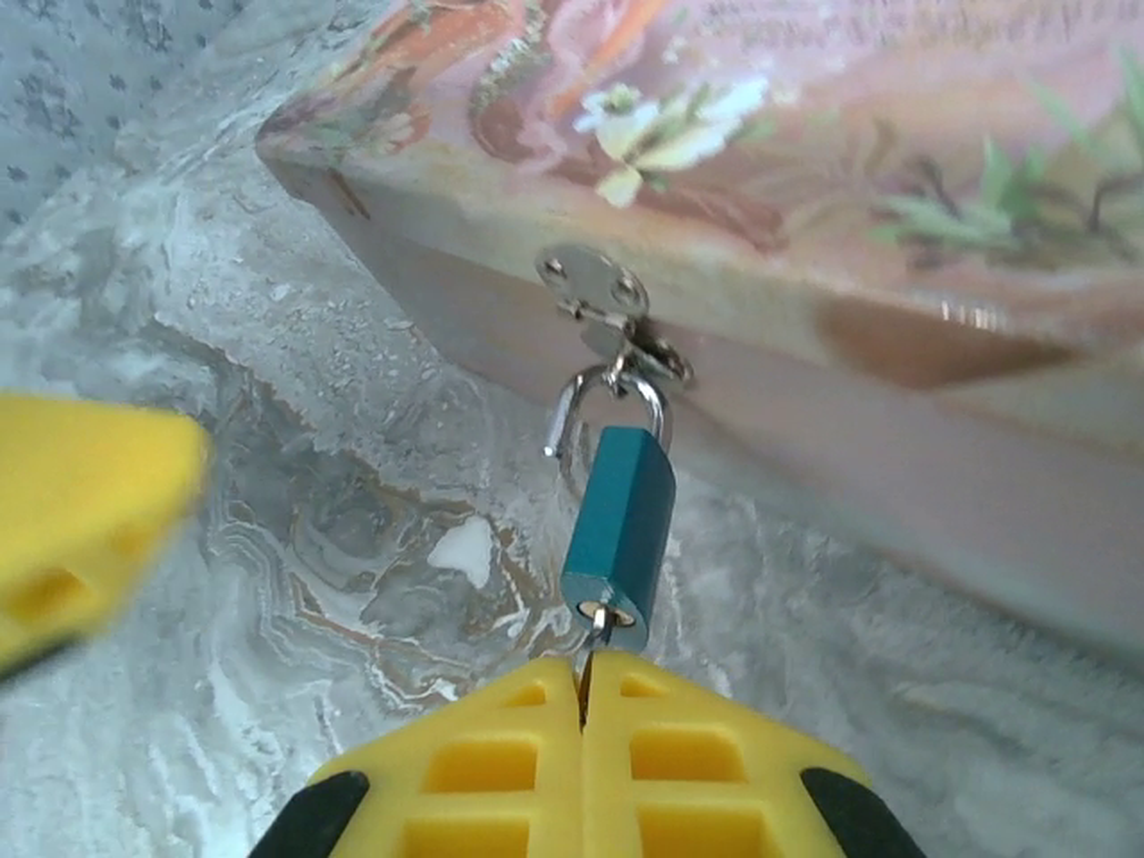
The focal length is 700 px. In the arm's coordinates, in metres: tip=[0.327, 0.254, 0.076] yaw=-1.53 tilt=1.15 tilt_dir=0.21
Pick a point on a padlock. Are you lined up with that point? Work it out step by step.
Padlock: pixel (617, 526)
Where the gripper would land, going straight down: (694, 784)
Gap right in the image: about 0.009 m (as if seen from straight overhead; perspective puts the point's pixel left of the landing spot)
Gap up in the image: about 0.019 m
Image right, in the arm's axes = (cos(yaw), sin(yaw)) = (cos(-1.53), sin(-1.53)) = (0.041, -0.999)
Image up, in the arm's axes = (-sin(yaw), cos(yaw)) = (0.999, 0.041)
Move = gap right * image right + gap up * image up = 0.009 * (0.041, -0.999) + 0.019 * (0.999, 0.041) = (0.019, -0.008) m
Goal = tip + move = (0.327, 0.254) + (0.019, -0.008) = (0.346, 0.246) m
Length of the move = sqrt(0.019^2 + (-0.008)^2) = 0.021 m
Lined up (within 0.02 m)? 0.021 >= 0.02, so no
